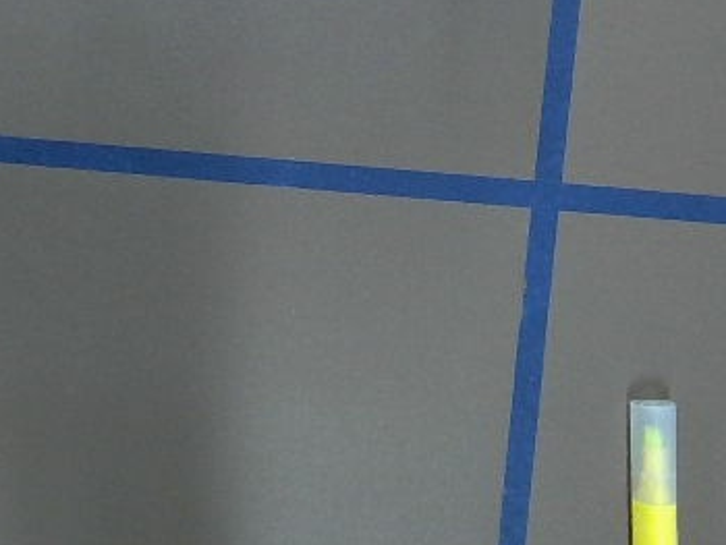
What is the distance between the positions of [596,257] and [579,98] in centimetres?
5.9

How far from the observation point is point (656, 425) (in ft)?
1.184

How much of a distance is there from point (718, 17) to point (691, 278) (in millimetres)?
95

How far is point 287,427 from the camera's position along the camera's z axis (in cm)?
35.8

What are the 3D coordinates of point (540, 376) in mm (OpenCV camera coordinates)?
(65, 38, 364)

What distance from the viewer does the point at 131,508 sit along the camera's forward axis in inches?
13.98

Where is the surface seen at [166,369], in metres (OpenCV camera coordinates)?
(-0.073, 0.037, 0.353)

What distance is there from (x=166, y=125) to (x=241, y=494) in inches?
5.54

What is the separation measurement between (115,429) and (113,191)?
0.090 metres

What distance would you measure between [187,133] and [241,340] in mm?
80

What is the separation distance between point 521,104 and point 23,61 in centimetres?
18.4

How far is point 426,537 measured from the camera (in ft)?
1.197

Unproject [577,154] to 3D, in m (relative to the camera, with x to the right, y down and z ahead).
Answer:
(0.078, -0.043, 0.360)

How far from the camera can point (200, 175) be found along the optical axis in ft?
1.146

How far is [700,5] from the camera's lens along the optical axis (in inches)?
14.20

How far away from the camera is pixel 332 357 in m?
0.358

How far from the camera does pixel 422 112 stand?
355mm

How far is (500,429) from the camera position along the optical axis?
36.4 cm
